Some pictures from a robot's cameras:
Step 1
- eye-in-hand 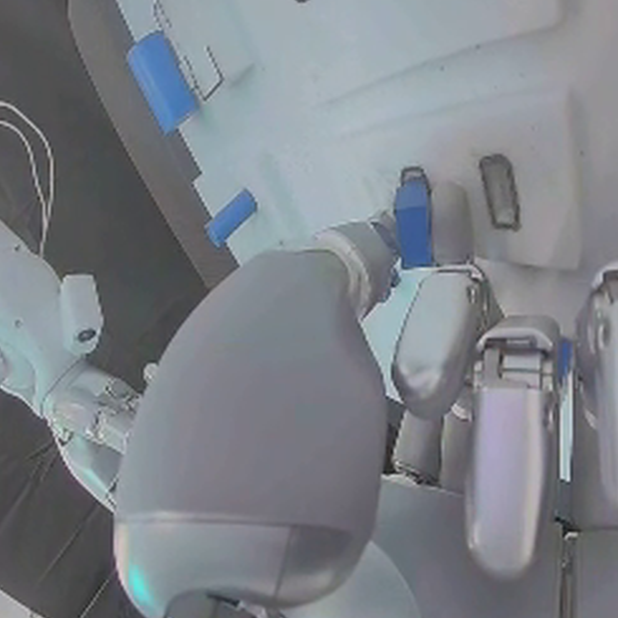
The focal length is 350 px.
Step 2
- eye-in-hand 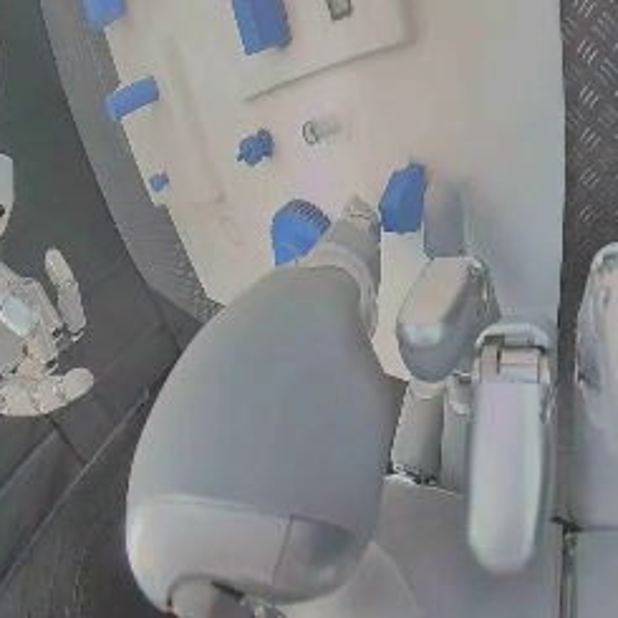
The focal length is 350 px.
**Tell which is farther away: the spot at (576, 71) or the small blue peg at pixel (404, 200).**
small blue peg at pixel (404, 200)

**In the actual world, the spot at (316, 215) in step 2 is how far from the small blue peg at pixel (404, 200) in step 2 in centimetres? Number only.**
7.3

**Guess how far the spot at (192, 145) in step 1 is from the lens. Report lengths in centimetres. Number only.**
30.3

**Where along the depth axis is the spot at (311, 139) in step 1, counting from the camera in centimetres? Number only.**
16.8

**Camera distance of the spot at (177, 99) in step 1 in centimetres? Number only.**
23.0

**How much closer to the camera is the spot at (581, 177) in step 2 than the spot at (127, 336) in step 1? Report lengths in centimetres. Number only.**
94.9

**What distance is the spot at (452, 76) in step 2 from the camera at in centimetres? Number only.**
10.2

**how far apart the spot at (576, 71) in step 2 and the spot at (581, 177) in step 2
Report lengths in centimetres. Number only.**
3.1

